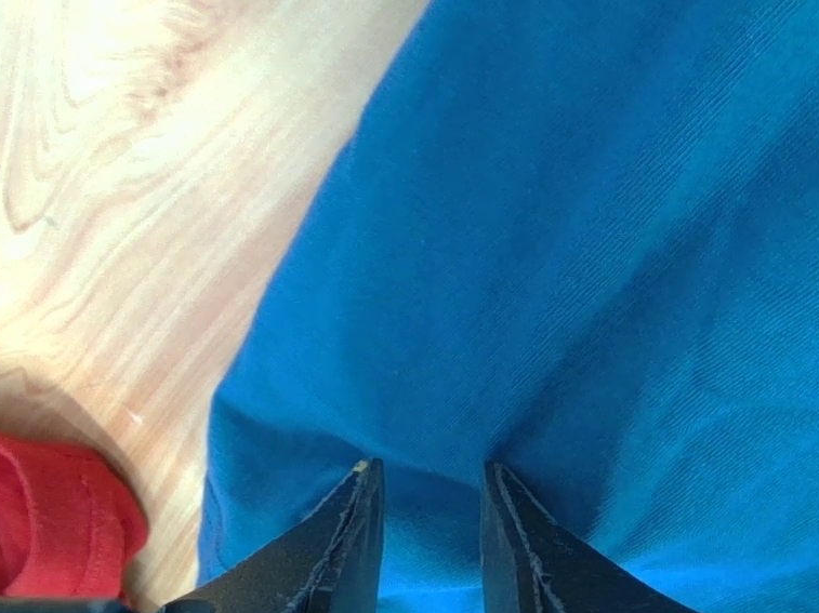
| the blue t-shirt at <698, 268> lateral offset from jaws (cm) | right 4 |
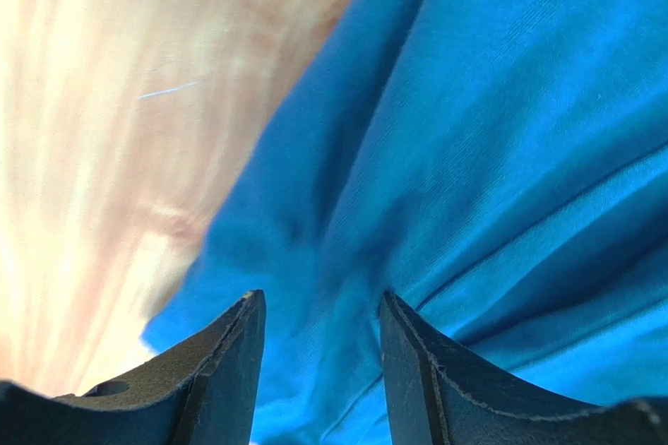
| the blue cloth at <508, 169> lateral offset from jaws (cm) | right 5 |
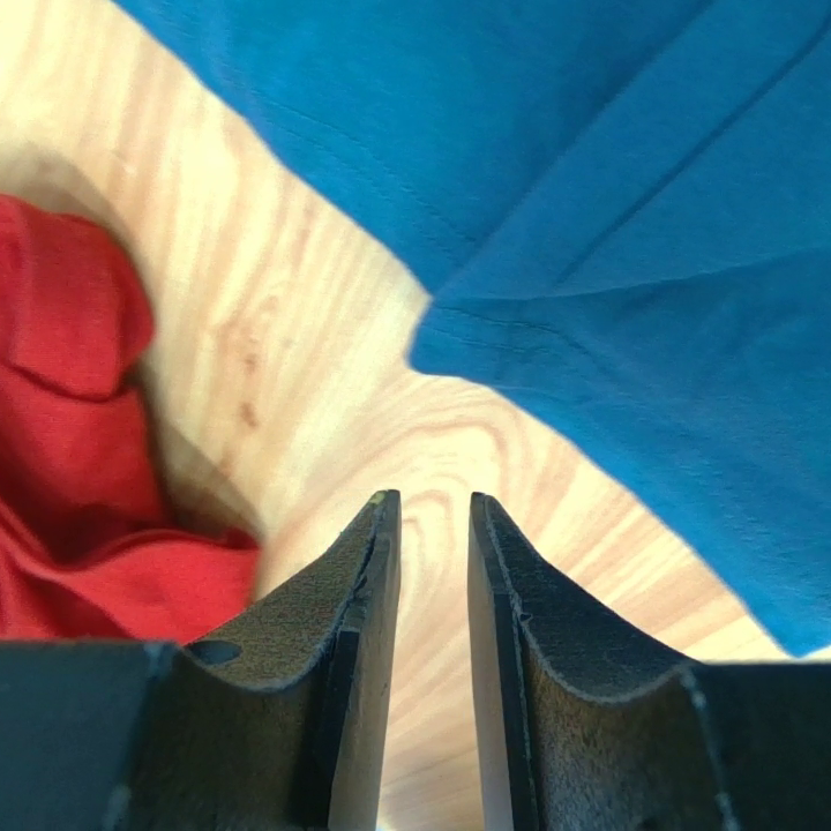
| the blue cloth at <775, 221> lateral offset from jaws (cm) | right 6 |
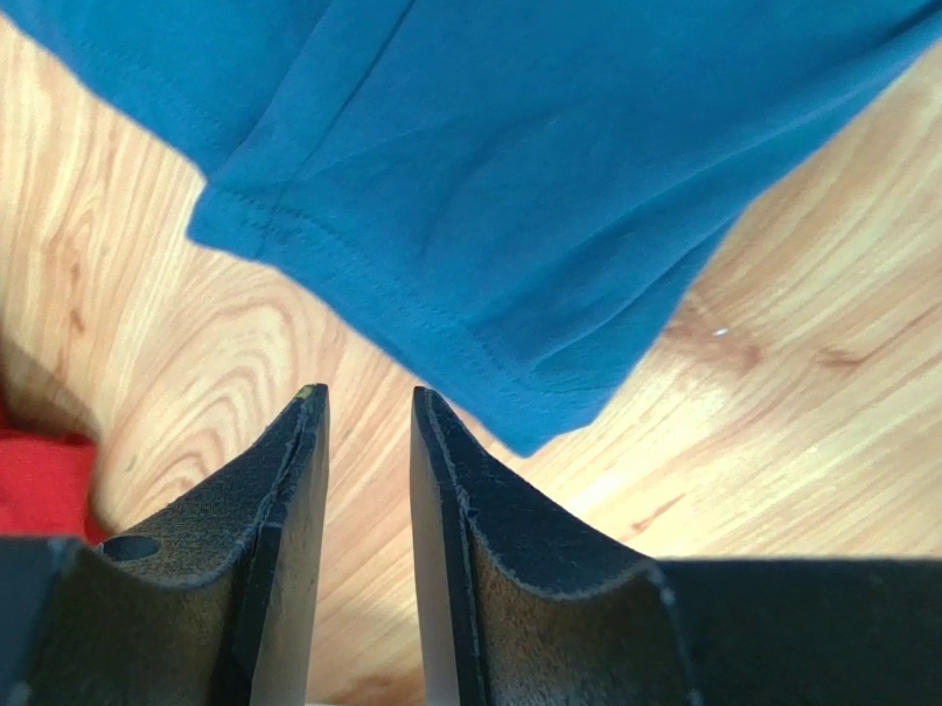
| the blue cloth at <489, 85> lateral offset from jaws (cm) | right 3 |
